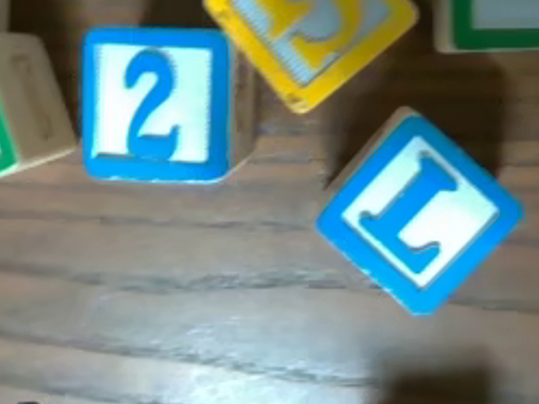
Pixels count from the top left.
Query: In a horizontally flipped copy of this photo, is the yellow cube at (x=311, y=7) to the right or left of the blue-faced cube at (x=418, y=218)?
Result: right
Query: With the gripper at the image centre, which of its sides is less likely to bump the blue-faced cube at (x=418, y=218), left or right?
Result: left
